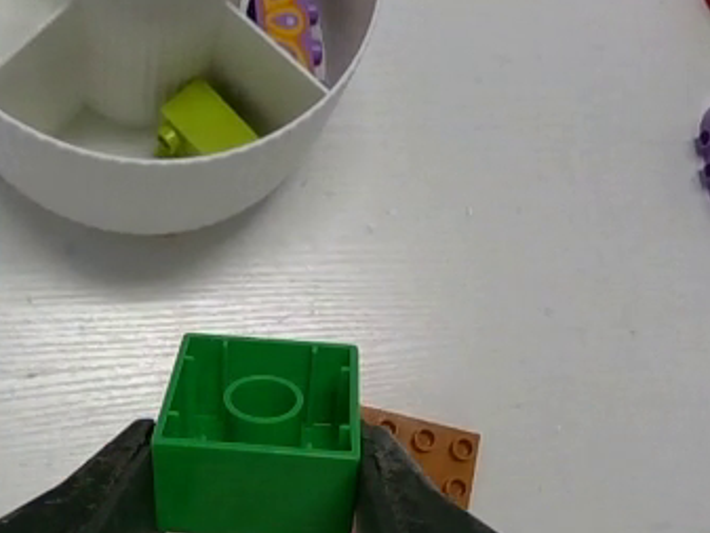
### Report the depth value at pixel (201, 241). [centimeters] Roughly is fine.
33 centimeters

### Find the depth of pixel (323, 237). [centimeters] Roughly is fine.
35 centimeters

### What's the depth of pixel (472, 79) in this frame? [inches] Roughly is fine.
15 inches

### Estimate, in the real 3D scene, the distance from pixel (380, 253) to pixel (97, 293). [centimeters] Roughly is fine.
12 centimeters

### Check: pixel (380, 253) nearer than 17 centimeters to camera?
no

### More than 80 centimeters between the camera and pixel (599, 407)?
no

